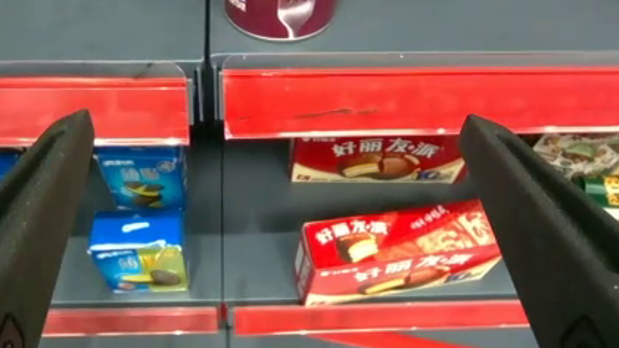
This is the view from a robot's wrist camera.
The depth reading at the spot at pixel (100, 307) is 473 mm.
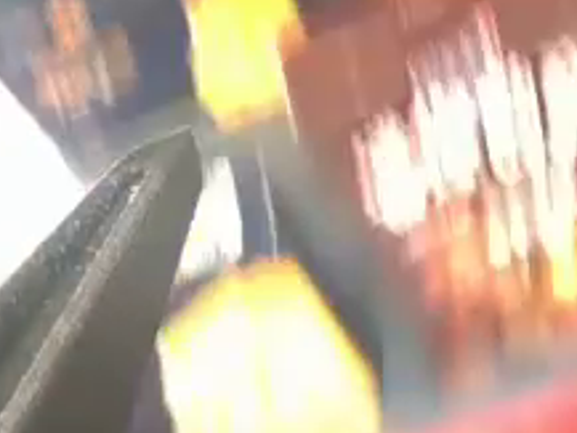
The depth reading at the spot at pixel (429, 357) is 326 mm.
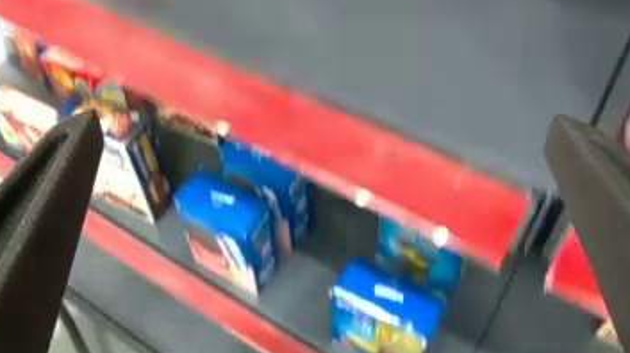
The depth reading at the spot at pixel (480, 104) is 286 mm.
